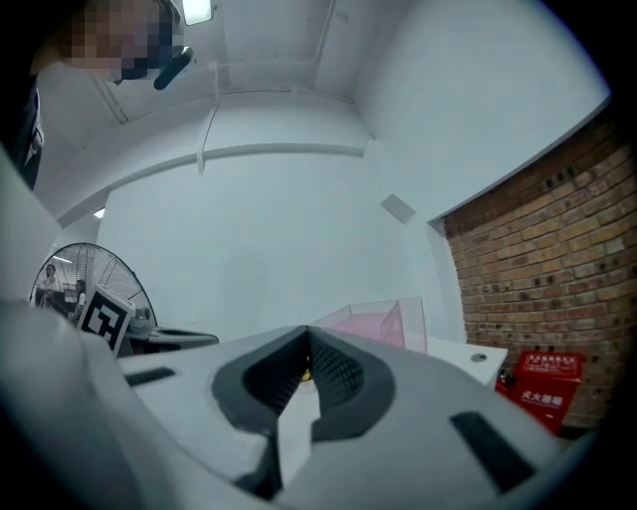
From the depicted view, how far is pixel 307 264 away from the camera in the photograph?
0.776 meters

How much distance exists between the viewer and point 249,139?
84.1 centimetres

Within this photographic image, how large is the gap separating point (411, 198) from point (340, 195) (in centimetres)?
46.6

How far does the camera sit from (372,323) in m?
0.580

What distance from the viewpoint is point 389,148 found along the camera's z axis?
930 millimetres

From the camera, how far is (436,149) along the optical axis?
1.996ft

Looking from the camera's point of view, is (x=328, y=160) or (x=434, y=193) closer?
(x=434, y=193)

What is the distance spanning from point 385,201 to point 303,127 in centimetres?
84.4

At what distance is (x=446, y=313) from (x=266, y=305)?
3.334 feet

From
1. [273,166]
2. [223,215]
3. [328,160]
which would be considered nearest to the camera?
[223,215]

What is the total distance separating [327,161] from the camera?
3.207 feet

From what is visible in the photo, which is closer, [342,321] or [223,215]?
[342,321]

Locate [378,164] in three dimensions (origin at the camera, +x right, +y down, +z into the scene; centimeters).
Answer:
(45.3, -63.3, 90.9)

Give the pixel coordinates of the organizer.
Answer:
[383, 321]

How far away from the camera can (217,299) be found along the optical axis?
2.131 ft

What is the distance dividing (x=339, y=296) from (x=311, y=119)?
1.388 metres

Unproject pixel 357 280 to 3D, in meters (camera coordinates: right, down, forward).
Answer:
(0.243, 0.140, 0.807)

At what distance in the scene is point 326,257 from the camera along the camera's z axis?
80.5 cm
